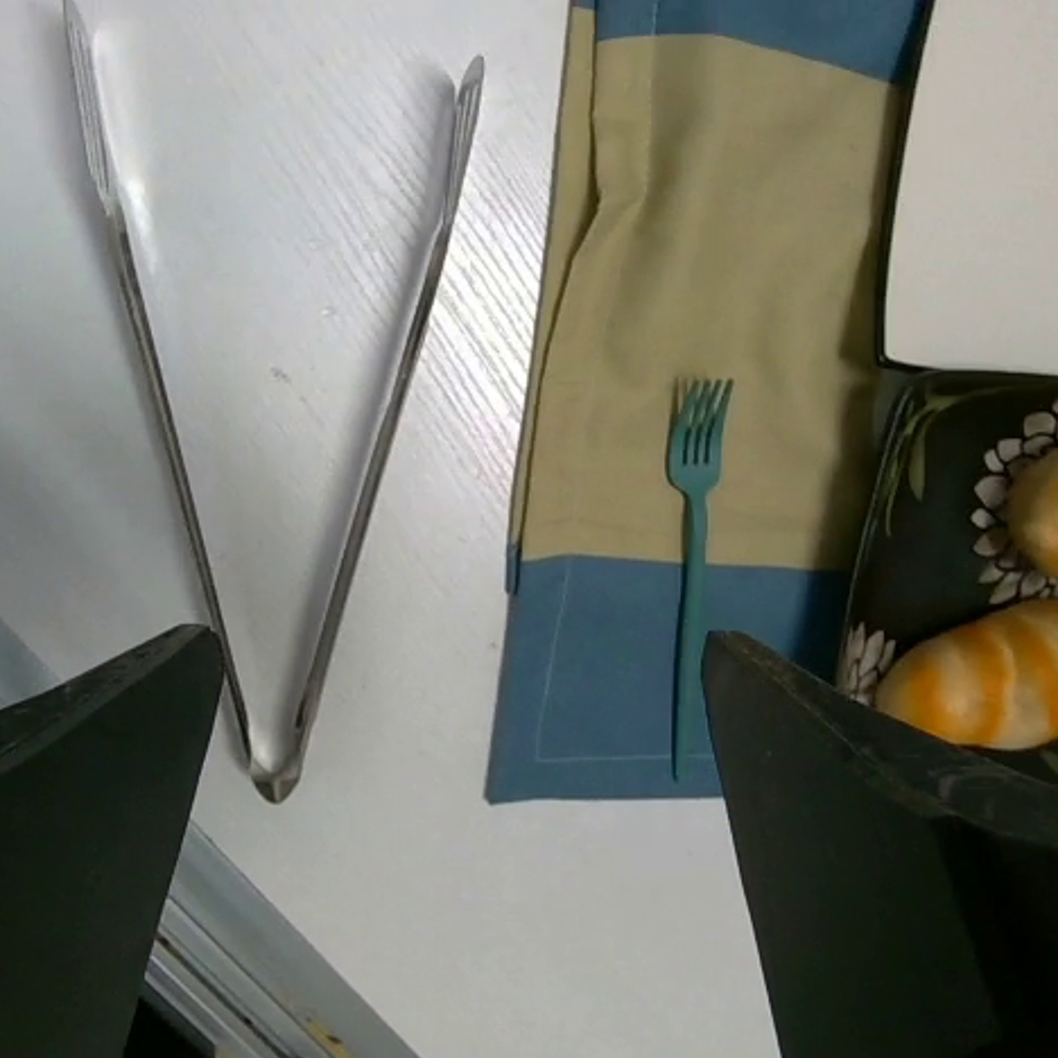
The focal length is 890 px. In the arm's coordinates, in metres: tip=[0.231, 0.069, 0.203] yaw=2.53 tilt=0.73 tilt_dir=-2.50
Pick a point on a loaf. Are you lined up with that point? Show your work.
Loaf: at (1016, 670)
Spot straight below the gripper: (340, 492)
Gap right in the picture ≈ 0.279 m
Gap up in the picture ≈ -0.081 m
Picture right, in the arm's axes = (cos(yaw), sin(yaw)) = (cos(2.53), sin(2.53)) = (-0.819, 0.574)
Picture up, in the arm's axes = (-sin(yaw), cos(yaw)) = (-0.574, -0.819)
Move = gap right * picture right + gap up * picture up = 0.279 * (-0.819, 0.574) + (-0.081) * (-0.574, -0.819) = (-0.182, 0.226) m
New position = tip + move = (0.231, 0.069) + (-0.182, 0.226) = (0.049, 0.295) m
Length of the move = sqrt((-0.182)^2 + 0.226^2) = 0.290 m
Lined up (within 0.02 m)? 0.290 >= 0.02, so no
